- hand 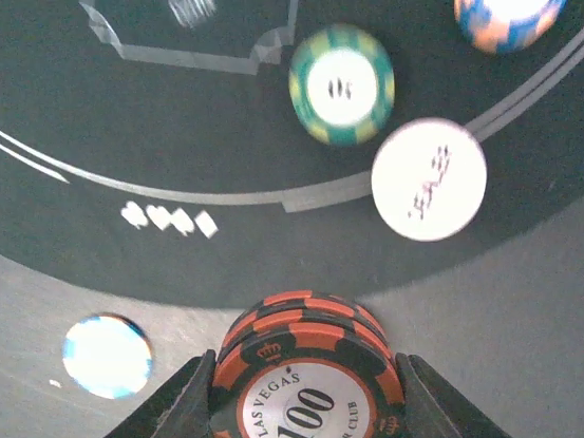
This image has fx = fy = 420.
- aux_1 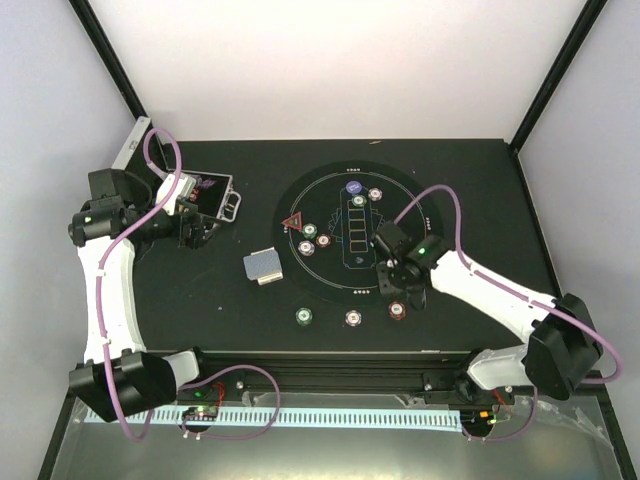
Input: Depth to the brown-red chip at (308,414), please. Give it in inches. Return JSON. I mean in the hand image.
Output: {"answer_in": 3.1}
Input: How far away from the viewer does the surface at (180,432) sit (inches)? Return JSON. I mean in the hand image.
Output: {"answer_in": 2.4}
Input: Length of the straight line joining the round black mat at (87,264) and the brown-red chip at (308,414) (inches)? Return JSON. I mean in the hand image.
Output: {"answer_in": 5.8}
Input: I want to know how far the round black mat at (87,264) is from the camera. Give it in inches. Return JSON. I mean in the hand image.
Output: {"answer_in": 7.4}
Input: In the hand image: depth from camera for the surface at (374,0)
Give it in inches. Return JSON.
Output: {"answer_in": 6.7}
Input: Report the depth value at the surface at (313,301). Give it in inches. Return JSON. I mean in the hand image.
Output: {"answer_in": 3.4}
